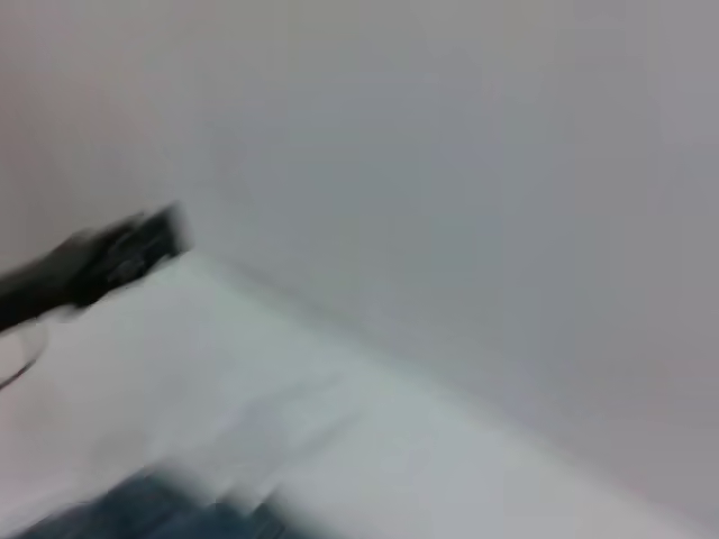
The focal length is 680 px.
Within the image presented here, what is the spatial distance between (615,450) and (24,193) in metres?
1.055

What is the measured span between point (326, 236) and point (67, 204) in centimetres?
73.1

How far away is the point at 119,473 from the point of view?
0.575 m

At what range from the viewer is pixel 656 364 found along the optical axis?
1.405 feet

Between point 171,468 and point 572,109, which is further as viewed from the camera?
point 171,468

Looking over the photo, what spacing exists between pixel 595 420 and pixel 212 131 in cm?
47.8

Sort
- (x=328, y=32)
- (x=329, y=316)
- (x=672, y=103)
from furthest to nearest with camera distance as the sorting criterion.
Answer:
(x=329, y=316), (x=328, y=32), (x=672, y=103)

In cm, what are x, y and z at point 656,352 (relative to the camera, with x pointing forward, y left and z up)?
(42.3, -17.8, -5.0)

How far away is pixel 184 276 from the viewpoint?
0.854m

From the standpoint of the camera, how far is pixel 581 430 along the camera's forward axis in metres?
0.509

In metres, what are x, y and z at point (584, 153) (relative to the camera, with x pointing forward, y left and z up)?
(0.395, -0.126, 0.068)

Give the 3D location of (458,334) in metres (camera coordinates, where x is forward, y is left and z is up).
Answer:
(0.574, -0.078, -0.053)

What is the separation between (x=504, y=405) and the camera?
1.809 feet

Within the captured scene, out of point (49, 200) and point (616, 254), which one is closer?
point (616, 254)

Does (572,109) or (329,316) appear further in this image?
(329,316)

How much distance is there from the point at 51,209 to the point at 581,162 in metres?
1.049

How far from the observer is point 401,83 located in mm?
478

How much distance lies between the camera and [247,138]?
679 mm

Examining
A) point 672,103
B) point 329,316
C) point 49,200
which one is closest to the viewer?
point 672,103

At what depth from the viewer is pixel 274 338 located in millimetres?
697

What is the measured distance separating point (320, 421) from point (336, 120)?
0.826ft

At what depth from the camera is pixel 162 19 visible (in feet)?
2.251

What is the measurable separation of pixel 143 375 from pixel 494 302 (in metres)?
0.375
